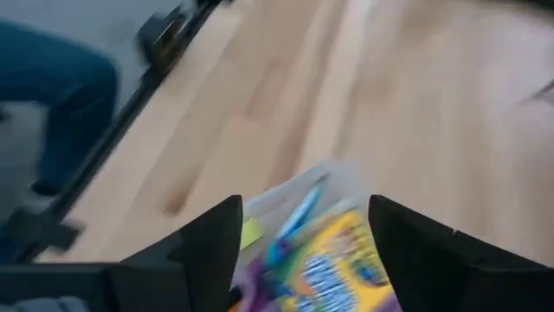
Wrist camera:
<question>How far is the surface at x=232, y=78 from where the picture was taken? (Unit: millimetres) Answer in JSON.</question>
<answer>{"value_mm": 348}</answer>
<question>Judging from the image, how far is the surface at x=290, y=82 from the surface at x=257, y=21? (Unit: millimetres) Answer in JSON.</question>
<answer>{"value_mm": 118}</answer>
<question>Would you say the surface at x=481, y=61 lies more than 1000 mm from where the camera is? Answer in JSON.</question>
<answer>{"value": false}</answer>
<question>Distance of the surface at x=490, y=166 from the lens? (Unit: millimetres) Answer in JSON.</question>
<answer>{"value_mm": 345}</answer>
<question>Between the surface at x=177, y=22 and the surface at x=490, y=166, what's the distance? (Unit: millimetres) Answer in JSON.</question>
<answer>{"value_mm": 417}</answer>
